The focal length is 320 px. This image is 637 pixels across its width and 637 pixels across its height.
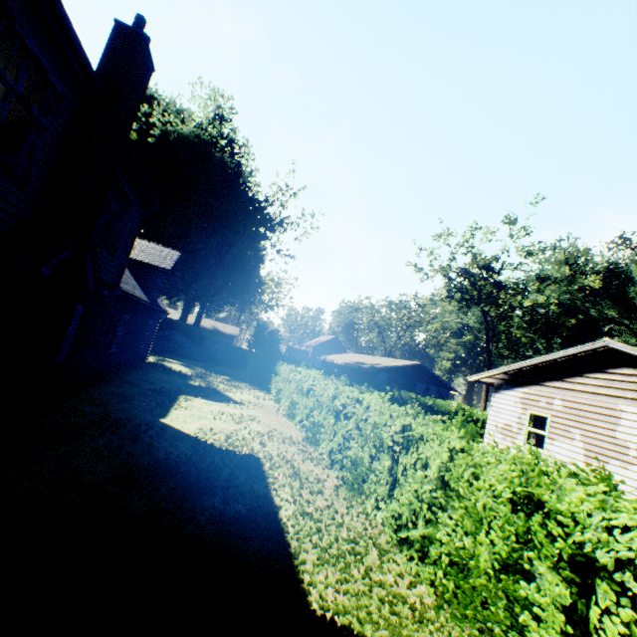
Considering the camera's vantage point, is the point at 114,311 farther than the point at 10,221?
Yes

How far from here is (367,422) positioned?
8.05 metres

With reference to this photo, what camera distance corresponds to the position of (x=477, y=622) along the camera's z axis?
4406mm

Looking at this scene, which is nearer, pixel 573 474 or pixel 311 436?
pixel 573 474

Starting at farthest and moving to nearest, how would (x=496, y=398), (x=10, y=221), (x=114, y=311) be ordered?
(x=496, y=398), (x=114, y=311), (x=10, y=221)

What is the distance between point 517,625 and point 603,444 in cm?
1097

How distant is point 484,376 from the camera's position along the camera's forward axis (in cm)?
1656

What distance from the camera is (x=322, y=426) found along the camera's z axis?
1067 centimetres

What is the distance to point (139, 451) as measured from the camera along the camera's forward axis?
22.7 feet

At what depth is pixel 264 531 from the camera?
5238 mm

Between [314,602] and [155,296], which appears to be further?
[155,296]

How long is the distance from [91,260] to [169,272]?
34.0 ft

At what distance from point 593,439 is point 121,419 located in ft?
51.8

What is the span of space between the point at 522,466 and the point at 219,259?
38.6 metres

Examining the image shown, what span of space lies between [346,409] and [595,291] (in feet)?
229

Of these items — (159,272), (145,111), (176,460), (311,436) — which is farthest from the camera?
(145,111)

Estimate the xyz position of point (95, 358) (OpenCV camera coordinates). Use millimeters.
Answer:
(-8062, 1454, 11492)

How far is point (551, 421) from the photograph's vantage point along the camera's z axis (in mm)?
13281

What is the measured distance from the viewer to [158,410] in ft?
33.9

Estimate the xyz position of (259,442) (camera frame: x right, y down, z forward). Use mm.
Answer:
(-1830, 3830, 9844)

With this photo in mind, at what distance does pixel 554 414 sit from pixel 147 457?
14976 millimetres

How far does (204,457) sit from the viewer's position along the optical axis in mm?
7488

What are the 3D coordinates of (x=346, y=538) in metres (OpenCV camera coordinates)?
(0.49, 3.84, 5.55)
